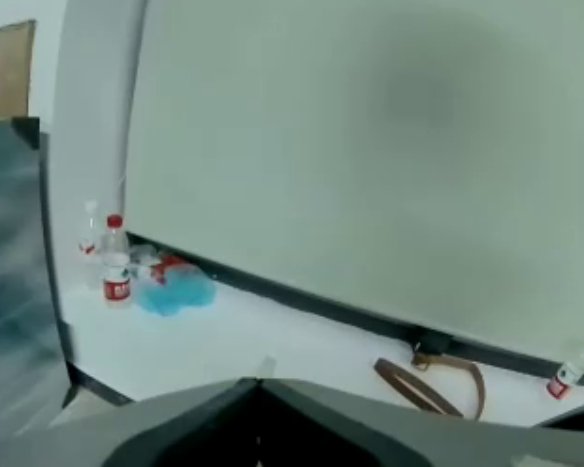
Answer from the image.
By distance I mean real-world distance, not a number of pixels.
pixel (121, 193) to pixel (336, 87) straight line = 0.56 m
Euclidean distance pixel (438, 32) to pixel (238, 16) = 0.38 m
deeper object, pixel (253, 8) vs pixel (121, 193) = pixel (121, 193)
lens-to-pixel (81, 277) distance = 0.54 m
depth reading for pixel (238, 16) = 0.48 m
